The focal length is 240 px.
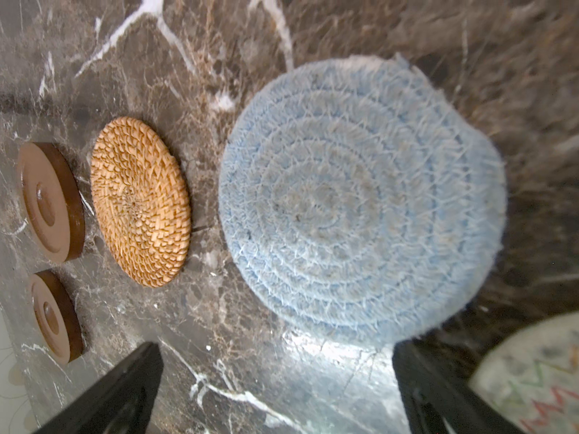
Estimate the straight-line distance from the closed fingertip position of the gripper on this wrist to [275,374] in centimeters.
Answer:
5.0

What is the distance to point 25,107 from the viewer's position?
0.222 m

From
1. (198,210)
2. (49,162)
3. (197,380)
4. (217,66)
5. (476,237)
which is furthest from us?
(49,162)

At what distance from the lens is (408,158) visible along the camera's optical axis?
7.9 cm

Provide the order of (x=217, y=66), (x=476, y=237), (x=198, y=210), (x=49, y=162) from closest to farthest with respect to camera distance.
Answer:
(x=476, y=237)
(x=217, y=66)
(x=198, y=210)
(x=49, y=162)

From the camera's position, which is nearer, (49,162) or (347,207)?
(347,207)

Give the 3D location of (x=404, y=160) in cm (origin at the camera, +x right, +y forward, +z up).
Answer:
(3.7, 8.0, 1.7)

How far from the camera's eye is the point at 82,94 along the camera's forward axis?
0.564ft

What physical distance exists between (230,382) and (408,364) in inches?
4.48

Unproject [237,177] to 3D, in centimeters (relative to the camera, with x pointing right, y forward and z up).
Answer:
(-2.4, 11.3, 1.7)

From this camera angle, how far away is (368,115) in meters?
0.082

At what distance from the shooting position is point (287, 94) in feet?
0.309

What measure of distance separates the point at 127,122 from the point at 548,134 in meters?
0.189

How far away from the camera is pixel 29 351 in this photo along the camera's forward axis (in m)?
0.403

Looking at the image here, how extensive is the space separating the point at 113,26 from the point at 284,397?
0.227m

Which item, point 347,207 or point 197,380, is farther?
point 197,380

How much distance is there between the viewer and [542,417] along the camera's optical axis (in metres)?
0.078

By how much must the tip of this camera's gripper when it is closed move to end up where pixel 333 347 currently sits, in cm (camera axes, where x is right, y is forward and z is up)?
(2.6, 1.8, -0.6)

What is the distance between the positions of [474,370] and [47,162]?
11.91 inches

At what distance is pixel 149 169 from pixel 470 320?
16.7cm

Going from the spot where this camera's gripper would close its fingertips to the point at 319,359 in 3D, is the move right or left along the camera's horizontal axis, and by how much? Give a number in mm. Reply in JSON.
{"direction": "right", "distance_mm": 20}

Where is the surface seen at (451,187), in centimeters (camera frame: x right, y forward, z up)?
(4.8, 7.5, 0.8)

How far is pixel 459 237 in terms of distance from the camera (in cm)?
7.7

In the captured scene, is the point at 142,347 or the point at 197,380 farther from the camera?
the point at 197,380

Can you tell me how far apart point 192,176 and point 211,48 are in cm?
6.0

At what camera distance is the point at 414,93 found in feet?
0.247

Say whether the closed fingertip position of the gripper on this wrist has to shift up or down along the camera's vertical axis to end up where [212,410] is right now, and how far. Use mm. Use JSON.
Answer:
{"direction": "down", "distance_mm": 76}
